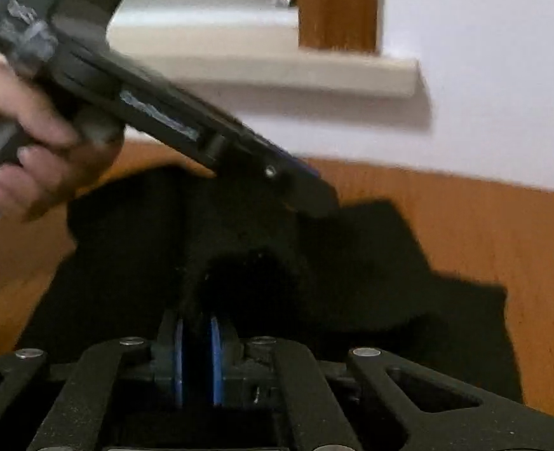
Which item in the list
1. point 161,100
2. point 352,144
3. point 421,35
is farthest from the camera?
point 352,144

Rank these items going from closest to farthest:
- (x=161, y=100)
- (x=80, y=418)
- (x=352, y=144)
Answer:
1. (x=80, y=418)
2. (x=161, y=100)
3. (x=352, y=144)

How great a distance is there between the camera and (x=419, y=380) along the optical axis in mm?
88

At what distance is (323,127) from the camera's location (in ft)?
1.604

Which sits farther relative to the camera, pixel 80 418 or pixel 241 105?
pixel 241 105

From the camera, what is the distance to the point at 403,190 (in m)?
0.505

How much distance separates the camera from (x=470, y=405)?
8.0 centimetres

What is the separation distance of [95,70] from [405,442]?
0.195m

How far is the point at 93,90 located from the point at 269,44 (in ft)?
0.975

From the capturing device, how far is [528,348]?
0.327m

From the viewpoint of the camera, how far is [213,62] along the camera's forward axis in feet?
1.501

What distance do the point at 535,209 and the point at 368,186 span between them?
198 mm

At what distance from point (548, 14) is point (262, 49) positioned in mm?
295

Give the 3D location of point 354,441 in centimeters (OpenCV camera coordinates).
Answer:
(1.3, 3.3, 6.9)

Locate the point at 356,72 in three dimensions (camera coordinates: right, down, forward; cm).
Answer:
(7.9, -14.4, 43.7)

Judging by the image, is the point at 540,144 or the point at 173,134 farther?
the point at 540,144

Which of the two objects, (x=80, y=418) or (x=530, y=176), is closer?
(x=80, y=418)

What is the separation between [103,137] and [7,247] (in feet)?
0.898

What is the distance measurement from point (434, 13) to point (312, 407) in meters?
0.426

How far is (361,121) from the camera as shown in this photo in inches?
18.81

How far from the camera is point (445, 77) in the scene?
437 mm

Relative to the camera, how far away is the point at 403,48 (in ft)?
1.413

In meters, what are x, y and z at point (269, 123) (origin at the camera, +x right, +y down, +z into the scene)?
(-0.007, -0.107, 0.499)
